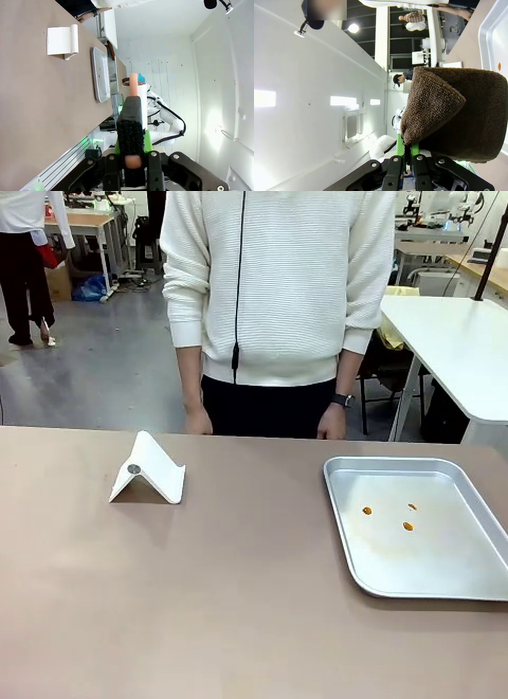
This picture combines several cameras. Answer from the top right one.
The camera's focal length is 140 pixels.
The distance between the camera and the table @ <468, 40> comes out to 0.511 meters.
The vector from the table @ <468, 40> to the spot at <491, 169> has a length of 0.514 meters.
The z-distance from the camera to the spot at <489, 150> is 0.108 meters.
